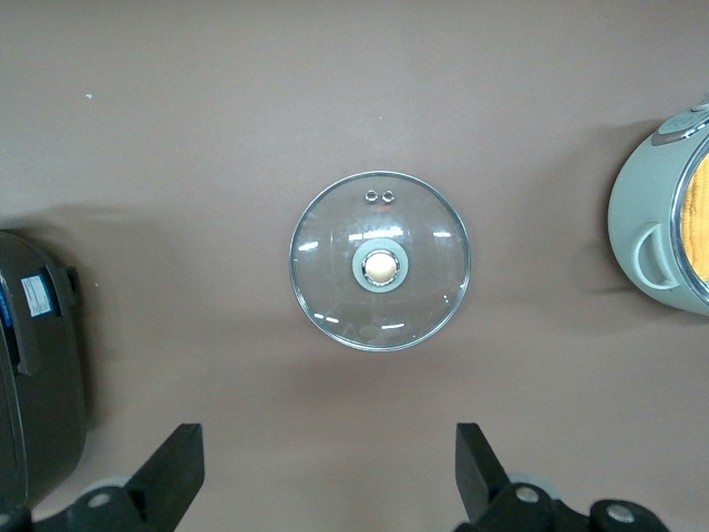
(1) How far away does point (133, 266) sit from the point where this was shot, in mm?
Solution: 574
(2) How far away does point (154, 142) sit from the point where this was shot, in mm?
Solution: 553
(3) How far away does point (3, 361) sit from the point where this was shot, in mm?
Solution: 440
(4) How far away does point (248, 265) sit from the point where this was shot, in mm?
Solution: 573
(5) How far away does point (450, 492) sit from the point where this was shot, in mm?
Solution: 612
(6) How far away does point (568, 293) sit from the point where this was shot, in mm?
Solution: 575
